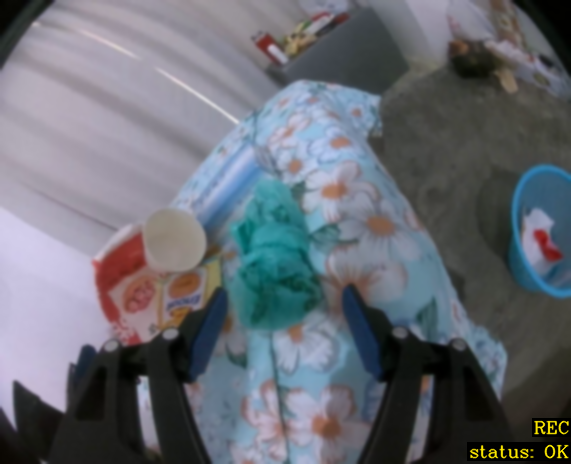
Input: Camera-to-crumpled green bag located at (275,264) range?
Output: Approx. 148 millimetres
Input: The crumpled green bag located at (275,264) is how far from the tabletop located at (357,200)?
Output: Approx. 80 millimetres
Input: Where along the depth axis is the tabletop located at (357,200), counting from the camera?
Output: Approx. 163 millimetres
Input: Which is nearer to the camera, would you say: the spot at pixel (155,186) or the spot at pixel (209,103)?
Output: The spot at pixel (209,103)
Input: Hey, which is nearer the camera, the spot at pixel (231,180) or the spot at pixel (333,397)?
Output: The spot at pixel (333,397)
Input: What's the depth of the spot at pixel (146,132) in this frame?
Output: Approx. 907 millimetres
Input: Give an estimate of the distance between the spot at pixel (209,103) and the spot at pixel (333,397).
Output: Approx. 1149 millimetres
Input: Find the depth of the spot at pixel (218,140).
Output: Approx. 1053 millimetres
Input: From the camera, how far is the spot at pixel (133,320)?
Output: Approx. 247 millimetres
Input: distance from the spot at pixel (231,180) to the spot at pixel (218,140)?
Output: Approx. 967 millimetres
